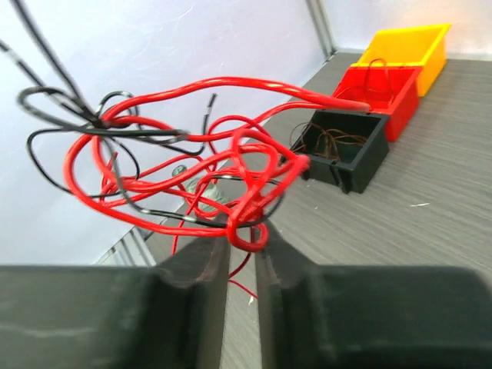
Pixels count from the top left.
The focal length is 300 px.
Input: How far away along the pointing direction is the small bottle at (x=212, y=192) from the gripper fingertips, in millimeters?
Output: 244 millimeters
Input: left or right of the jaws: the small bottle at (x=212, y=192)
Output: left
